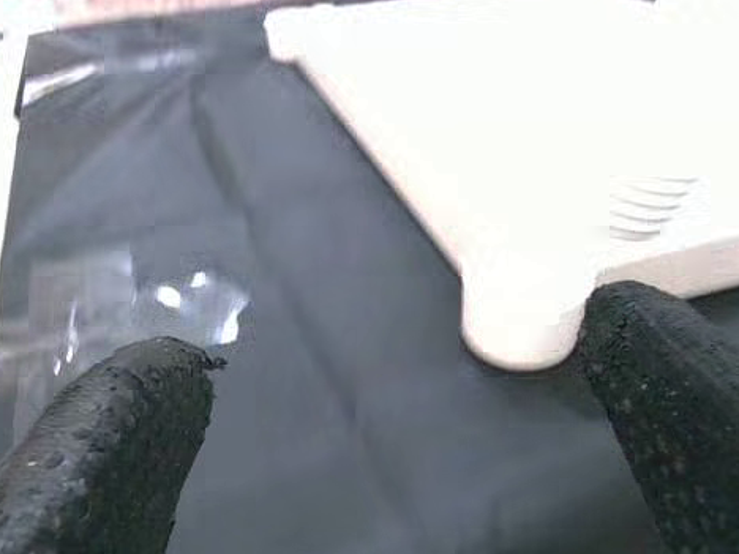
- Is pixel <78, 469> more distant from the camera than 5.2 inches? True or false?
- false
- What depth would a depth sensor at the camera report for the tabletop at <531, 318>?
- ~10.5 inches
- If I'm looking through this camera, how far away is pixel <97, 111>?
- ~21.9 inches
